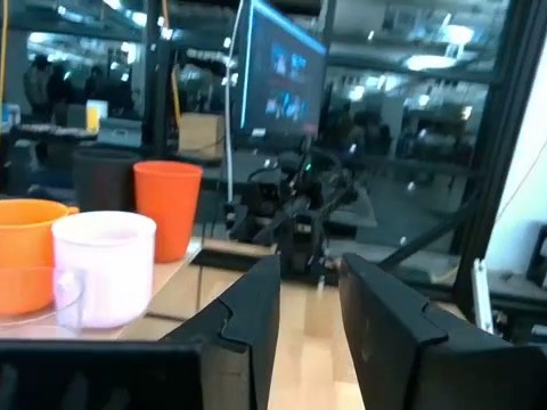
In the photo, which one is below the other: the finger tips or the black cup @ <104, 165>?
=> The finger tips appear below the black cup @ <104, 165> in the photo.
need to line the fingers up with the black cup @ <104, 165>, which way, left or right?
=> The black cup @ <104, 165> is positioned to the gripper's left.
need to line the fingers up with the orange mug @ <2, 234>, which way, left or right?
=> The orange mug @ <2, 234> is positioned to the gripper's left.
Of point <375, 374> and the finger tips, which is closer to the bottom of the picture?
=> Point <375, 374> is nearer the bottom of the picture than the finger tips.
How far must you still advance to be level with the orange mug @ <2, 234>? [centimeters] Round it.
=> Along where the gripper points, the separation between its tips and the orange mug @ <2, 234> is 19 cm.
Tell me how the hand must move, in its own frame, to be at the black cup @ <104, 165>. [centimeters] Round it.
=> Using the gripper's own axes, the move from the fingertips to the black cup @ <104, 165> is 23 cm to the left, 5 cm down and 35 cm forward.
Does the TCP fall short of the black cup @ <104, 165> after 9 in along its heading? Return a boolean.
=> true
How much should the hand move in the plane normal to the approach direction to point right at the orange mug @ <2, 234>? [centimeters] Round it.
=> The alignment correction needed for the orange mug @ <2, 234> in the gripper's own frame is 25 cm to the left and 7 cm down.
